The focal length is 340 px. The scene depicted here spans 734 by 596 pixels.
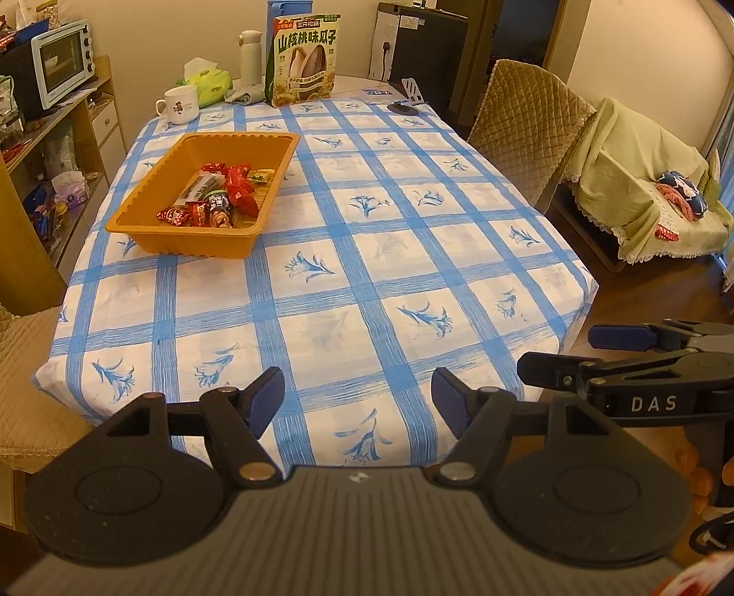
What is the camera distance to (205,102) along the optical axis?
0.747m

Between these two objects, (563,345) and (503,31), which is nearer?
(563,345)

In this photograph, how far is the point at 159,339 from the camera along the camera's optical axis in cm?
32.1

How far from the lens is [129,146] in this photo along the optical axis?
50.83 inches

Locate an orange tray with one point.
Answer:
(137,220)

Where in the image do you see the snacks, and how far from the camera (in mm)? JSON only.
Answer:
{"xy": [215, 197], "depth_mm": 453}

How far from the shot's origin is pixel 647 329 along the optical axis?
6.93 inches

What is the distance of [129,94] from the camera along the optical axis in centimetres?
111.2

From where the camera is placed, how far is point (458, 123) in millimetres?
2808

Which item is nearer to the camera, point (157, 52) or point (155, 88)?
point (157, 52)

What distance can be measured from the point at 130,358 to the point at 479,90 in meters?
3.335

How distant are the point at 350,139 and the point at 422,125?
9.00 inches

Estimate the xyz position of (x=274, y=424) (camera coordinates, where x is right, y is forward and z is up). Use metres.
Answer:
(-0.075, 0.283, -0.121)

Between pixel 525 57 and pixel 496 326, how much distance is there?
469.2 centimetres

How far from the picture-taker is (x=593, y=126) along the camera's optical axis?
5.146 feet

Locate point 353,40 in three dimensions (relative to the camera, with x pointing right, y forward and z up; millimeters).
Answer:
(-23, 1242, 1124)

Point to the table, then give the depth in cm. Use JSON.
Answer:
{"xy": [367, 257], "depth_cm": 43.6}

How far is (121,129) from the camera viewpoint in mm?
1215

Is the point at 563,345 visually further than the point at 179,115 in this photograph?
No

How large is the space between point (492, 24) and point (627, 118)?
4.799 ft
